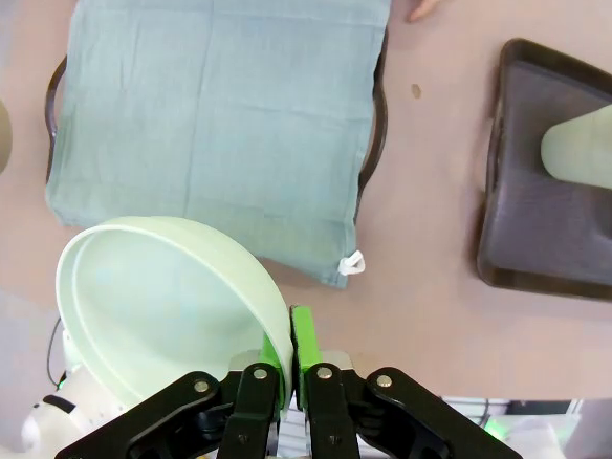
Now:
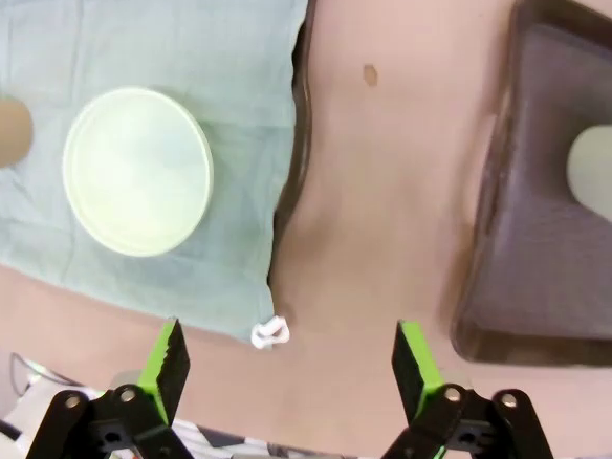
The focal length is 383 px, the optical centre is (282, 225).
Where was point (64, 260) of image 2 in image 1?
[175, 215]
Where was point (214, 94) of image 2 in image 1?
[317, 96]
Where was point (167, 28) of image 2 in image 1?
[284, 48]
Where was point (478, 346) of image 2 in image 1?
[493, 274]
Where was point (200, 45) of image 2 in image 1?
[308, 62]
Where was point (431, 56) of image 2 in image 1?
[452, 81]
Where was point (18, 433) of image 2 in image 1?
[72, 406]
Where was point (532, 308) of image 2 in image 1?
[527, 251]
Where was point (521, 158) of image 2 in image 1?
[510, 145]
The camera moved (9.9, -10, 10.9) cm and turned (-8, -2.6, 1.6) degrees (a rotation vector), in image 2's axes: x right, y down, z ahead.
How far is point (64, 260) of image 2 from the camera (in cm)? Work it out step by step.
Same point in image 1: (175, 215)
Lens distortion: too large to triangulate
Estimated depth: about 31.4 cm
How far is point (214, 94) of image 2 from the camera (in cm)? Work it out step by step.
Same point in image 1: (317, 96)
Lens distortion: too large to triangulate
Estimated depth: about 26.1 cm
